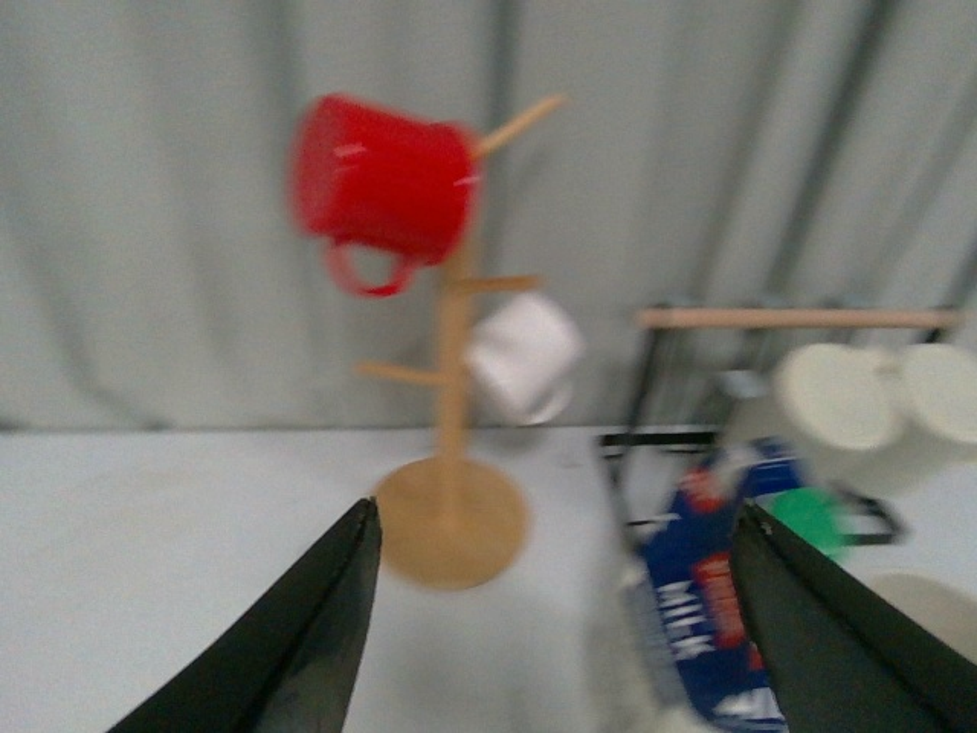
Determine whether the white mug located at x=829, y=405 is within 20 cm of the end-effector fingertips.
nope
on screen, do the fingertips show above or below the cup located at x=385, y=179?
below
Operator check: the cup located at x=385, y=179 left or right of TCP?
left
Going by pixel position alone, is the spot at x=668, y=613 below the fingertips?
yep
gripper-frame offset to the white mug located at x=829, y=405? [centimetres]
right: 20.5 cm, then down: 13.6 cm, then forward: 24.1 cm
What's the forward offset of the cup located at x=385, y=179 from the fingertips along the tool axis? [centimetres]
20.2 cm
